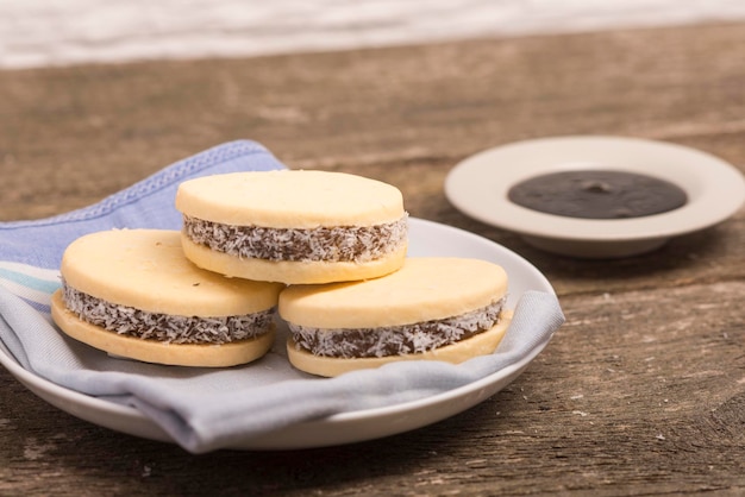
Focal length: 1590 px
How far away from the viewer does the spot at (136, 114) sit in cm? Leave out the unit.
76.0

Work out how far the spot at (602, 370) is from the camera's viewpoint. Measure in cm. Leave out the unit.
46.9

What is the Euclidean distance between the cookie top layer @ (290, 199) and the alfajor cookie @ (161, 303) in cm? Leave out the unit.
4.6

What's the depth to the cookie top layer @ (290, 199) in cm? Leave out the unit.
43.9

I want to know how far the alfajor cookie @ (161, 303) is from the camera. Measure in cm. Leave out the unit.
42.8

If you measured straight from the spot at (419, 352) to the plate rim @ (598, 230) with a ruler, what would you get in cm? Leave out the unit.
13.2

